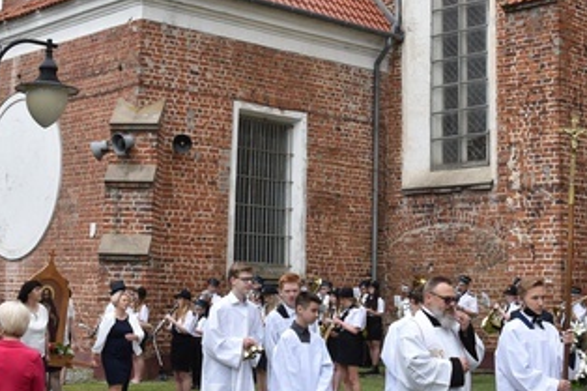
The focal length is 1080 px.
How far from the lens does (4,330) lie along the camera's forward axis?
693 centimetres

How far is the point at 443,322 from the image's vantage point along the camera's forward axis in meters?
6.92

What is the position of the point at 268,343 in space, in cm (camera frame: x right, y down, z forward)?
(-19, 115, 857)

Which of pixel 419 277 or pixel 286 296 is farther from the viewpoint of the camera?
pixel 419 277

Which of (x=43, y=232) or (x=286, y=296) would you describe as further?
(x=43, y=232)

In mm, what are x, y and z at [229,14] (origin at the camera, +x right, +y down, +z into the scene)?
(-1019, -2867, 17015)

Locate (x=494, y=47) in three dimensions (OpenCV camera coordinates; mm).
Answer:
(3296, -2422, 17567)

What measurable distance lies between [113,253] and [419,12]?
713cm

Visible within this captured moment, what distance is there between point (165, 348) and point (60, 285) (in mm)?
2201

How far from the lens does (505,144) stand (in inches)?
661

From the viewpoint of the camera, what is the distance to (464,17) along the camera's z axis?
18.3 meters

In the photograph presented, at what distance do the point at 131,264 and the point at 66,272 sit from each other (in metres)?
1.67

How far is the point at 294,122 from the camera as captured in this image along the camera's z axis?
59.2 ft

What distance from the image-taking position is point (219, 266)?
16.7m

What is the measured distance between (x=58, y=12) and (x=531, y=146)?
7868mm

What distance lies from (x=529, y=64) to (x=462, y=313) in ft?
31.8

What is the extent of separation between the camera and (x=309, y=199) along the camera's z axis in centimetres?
1804

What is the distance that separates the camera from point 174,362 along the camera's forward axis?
13374 millimetres

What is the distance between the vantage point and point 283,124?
1802cm

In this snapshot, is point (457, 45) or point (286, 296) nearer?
point (286, 296)

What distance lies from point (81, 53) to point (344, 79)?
4.53m
